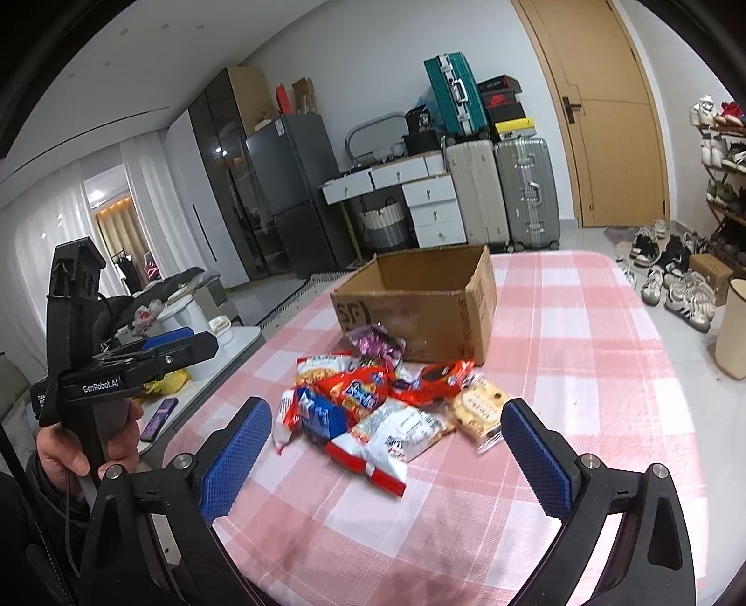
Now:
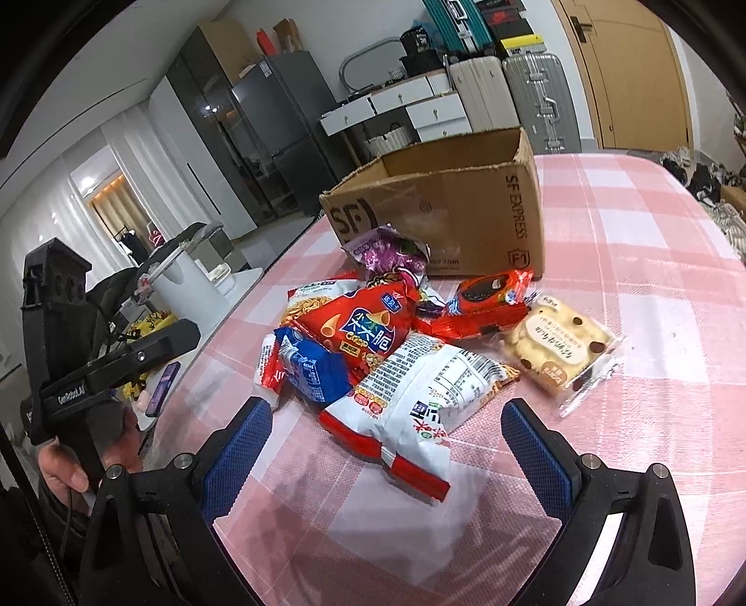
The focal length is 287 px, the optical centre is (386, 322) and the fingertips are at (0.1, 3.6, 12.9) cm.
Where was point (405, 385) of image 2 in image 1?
[383, 427]
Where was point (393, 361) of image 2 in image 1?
[376, 413]
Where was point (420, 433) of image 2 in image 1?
[390, 454]
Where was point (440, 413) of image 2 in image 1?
[402, 443]
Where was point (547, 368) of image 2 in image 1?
[471, 423]
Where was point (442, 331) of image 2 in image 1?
[408, 398]
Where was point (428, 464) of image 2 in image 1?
[394, 473]
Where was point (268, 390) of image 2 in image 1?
[285, 428]
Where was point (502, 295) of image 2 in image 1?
[446, 378]
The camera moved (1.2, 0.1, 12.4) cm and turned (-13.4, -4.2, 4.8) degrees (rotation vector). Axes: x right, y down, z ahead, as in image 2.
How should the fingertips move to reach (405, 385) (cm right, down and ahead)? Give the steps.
Match in image 1: (383, 427)
Lens distortion: too large to triangulate
Depth ~ 16.0 cm
Right of the camera = (x - centre x) * depth / focal length = (405 - 386) * 16.0 / 287 = 1.1 cm
Down from the camera = (y - centre y) * depth / focal length = (385 - 322) * 16.0 / 287 = 3.5 cm
Offset = (right, down, depth) - fingertips = (1.1, 3.5, 16.0) - (0.1, 3.6, 12.9) = (1.0, -0.1, 3.1) cm
Between the fingers? no
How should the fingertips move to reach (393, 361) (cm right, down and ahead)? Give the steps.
Match in image 1: (376, 413)
Lens distortion: too large to triangulate
Depth ~ 17.5 cm
Right of the camera = (x - centre x) * depth / focal length = (393 - 386) * 17.5 / 287 = 0.4 cm
Down from the camera = (y - centre y) * depth / focal length = (361 - 322) * 17.5 / 287 = 2.4 cm
Offset = (right, down, depth) - fingertips = (0.4, 2.4, 17.5) - (0.1, 3.6, 12.9) = (0.3, -1.2, 4.6) cm
Between the fingers? no
